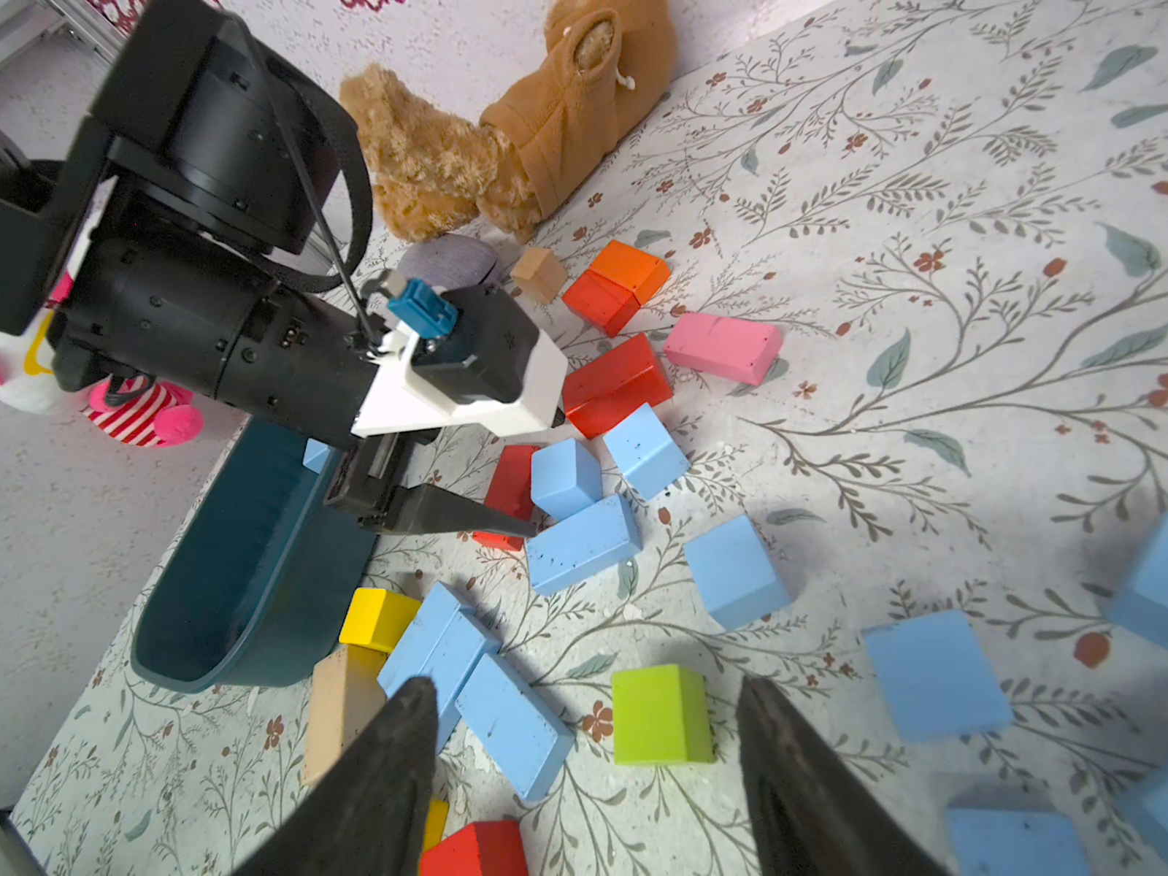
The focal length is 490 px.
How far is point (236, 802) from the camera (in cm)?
31.4
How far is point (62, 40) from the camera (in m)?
0.569
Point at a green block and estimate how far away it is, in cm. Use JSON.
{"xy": [660, 714], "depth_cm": 18.4}
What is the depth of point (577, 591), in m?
0.261
